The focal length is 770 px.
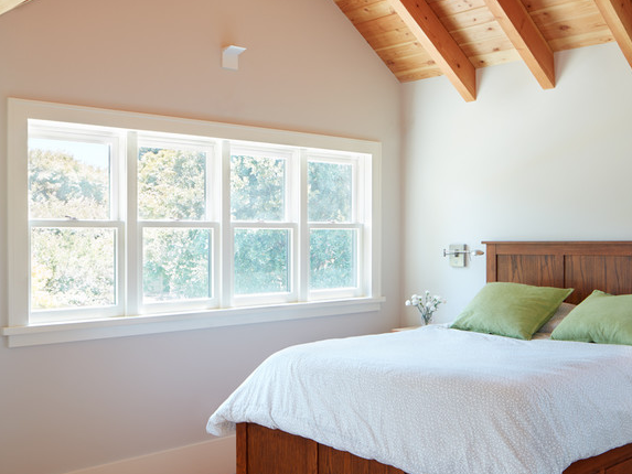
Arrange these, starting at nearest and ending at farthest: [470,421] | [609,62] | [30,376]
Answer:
1. [470,421]
2. [30,376]
3. [609,62]

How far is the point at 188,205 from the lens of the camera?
439 cm

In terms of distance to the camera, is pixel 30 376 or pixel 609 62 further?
pixel 609 62

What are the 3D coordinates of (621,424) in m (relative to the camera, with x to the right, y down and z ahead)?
(1.17, 0.72, 2.95)

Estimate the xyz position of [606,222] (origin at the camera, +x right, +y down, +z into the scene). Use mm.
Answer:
(1683, -87, 4469)

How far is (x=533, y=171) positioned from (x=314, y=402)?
2.40 m

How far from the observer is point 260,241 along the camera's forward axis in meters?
4.77

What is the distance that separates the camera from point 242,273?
4.66m

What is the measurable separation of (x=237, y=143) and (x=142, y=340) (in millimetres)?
1294

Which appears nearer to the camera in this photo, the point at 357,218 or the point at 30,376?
the point at 30,376

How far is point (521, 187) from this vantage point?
191 inches

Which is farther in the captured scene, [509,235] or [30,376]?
[509,235]

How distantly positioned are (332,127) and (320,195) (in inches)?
18.1

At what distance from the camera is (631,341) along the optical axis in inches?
141

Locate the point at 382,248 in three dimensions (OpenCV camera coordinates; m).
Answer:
(0.47, 0.08, 5.41)

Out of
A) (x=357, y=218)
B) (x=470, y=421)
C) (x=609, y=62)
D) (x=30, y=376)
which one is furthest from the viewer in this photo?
(x=357, y=218)

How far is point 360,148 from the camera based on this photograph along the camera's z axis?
5.21 metres

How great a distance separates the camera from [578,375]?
9.66 feet

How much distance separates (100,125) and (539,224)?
2680 mm

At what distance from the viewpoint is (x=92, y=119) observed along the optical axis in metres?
3.84

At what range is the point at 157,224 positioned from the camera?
421cm

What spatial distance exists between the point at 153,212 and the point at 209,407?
116cm

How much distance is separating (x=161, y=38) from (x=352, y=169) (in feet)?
5.70
